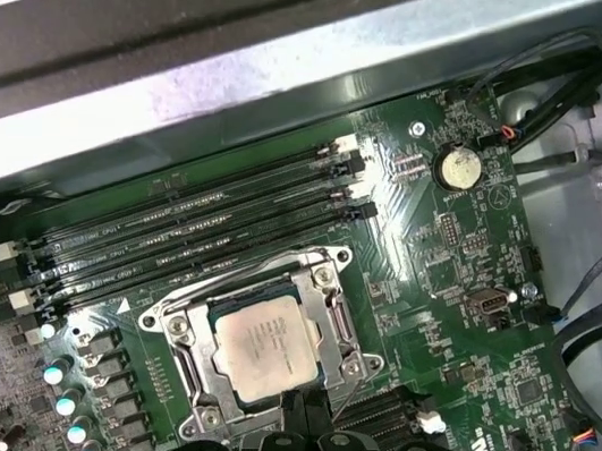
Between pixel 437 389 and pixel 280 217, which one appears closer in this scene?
pixel 280 217

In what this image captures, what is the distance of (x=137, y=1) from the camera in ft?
0.171

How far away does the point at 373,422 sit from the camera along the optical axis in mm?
219

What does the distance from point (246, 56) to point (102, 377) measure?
0.188 meters

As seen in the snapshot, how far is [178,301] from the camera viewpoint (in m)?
0.199

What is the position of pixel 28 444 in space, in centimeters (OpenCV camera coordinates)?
(-12.4, 10.0, 19.5)

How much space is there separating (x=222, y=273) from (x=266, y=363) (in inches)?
1.81

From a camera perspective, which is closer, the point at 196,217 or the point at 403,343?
the point at 196,217

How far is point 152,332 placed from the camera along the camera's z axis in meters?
0.202

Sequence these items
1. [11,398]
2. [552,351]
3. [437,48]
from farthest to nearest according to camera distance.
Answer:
[552,351]
[11,398]
[437,48]

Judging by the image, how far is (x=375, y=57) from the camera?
0.059 metres

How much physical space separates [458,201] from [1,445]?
0.772ft

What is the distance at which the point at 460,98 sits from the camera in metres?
0.222

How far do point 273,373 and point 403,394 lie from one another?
0.066 meters

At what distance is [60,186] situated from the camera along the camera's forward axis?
0.584 feet

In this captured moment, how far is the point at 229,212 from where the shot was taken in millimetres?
203

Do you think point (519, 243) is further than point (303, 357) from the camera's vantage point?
Yes

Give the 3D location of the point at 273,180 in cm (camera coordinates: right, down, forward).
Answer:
(-1.3, -2.0, 20.5)

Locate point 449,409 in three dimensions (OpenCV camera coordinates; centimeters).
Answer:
(7.6, 9.4, 23.1)

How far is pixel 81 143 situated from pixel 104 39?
1.3 cm

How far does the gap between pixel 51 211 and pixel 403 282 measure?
16.6 centimetres

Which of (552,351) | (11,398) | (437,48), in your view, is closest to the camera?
(437,48)

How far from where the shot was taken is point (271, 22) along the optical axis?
56mm
